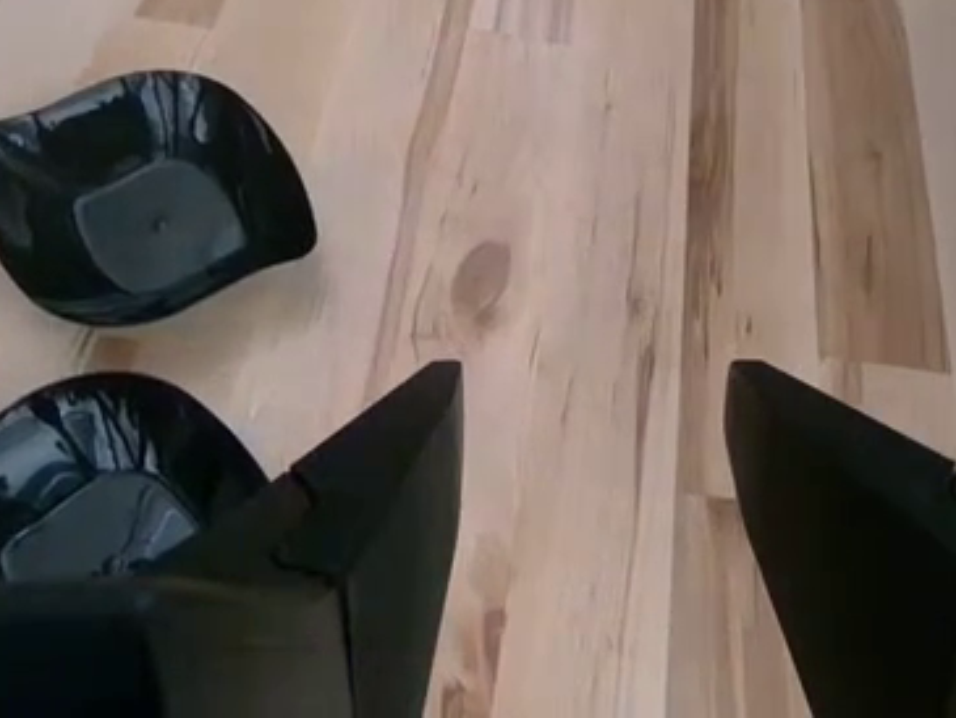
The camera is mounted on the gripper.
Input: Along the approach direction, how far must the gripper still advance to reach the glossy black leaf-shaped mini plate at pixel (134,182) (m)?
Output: Still 0.172 m.
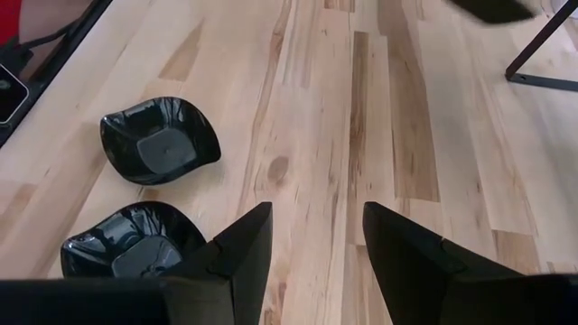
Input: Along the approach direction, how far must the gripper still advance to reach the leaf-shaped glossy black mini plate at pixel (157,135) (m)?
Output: Still 0.172 m.
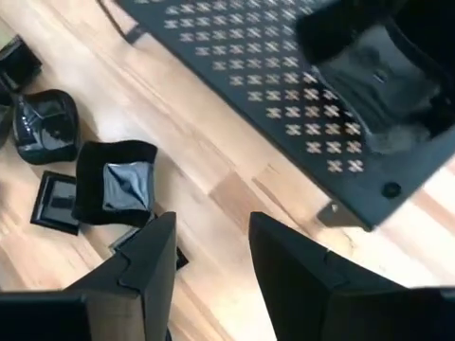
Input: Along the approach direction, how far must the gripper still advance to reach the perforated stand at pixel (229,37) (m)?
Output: Still 0.122 m.
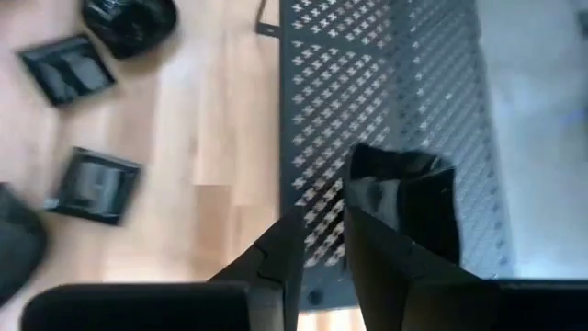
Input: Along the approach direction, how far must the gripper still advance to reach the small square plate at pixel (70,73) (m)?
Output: Still 0.209 m.
